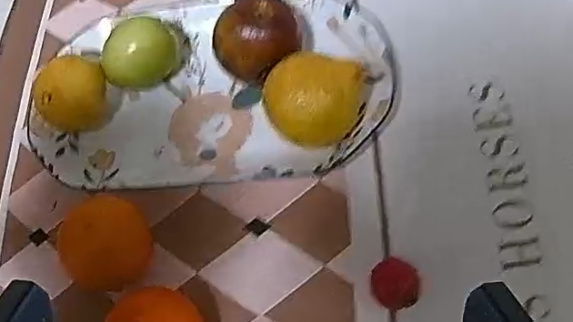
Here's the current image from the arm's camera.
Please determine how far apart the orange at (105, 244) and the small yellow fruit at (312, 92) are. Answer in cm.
15.6 centimetres
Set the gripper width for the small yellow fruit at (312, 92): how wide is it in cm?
6.1 centimetres
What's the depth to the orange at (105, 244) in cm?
32.9 centimetres
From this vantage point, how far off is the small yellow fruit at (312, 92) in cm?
33.8 centimetres
